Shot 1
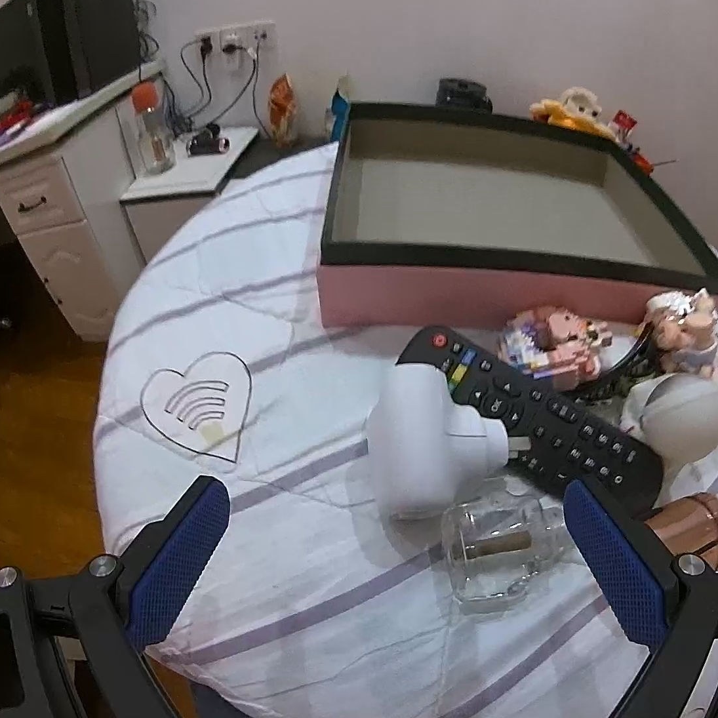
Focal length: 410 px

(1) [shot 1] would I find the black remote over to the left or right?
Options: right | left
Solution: right
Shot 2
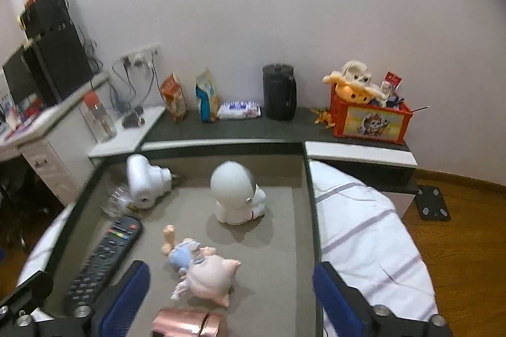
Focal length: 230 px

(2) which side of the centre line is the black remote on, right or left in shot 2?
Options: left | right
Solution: left
